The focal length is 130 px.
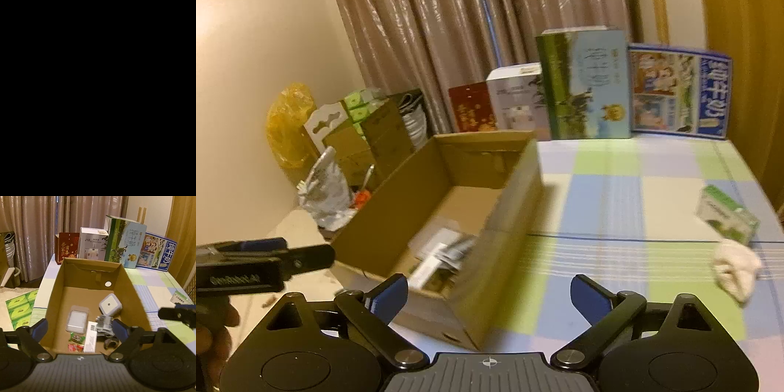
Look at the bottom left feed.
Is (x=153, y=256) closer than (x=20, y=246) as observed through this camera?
Yes

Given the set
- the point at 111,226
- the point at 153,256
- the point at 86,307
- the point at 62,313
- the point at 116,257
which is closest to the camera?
the point at 62,313

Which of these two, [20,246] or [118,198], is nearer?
[118,198]

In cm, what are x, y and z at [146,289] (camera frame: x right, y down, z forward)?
(23.9, -1.9, 58.6)

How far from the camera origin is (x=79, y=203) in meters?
1.158

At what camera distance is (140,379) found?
0.044 metres

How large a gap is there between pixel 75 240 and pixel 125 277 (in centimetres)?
33.3

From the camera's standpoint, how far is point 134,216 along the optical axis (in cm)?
111.0

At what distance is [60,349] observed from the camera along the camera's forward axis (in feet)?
0.978

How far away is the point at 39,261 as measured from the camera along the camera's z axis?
5.046 feet

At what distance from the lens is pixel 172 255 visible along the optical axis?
722mm

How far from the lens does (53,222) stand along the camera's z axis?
1.228 m

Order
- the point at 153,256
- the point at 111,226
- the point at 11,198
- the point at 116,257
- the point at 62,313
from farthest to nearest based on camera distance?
the point at 11,198 → the point at 153,256 → the point at 116,257 → the point at 111,226 → the point at 62,313

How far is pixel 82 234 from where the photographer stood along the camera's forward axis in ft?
1.782

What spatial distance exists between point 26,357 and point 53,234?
5.146 feet

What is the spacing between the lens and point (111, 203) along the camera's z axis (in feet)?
4.037

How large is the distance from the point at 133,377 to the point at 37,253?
172.3 cm

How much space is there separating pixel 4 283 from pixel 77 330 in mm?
984

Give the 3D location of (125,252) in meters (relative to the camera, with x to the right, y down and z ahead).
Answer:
(0.155, -0.225, 0.650)

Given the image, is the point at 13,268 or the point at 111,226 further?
the point at 13,268

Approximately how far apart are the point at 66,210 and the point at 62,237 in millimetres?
938

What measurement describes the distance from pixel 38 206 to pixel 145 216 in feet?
3.902

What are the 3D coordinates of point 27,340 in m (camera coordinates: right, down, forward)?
(-0.047, 0.032, 0.071)
